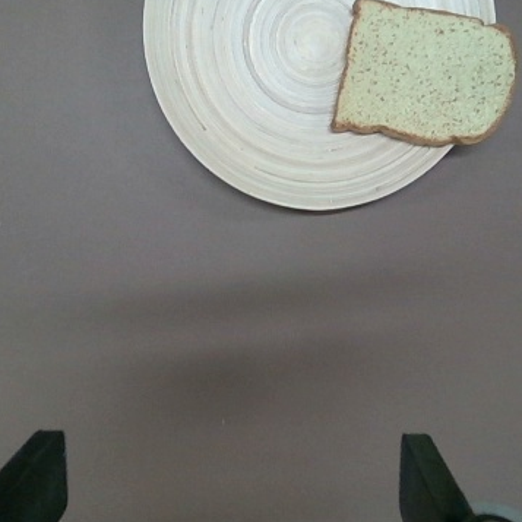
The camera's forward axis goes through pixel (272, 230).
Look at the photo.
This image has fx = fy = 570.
- Please state where the bread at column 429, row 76 is relative to the camera as three numbers (x, y, z) in m, using axes x right, y down, z forward.
= [0.133, -0.130, 0.480]
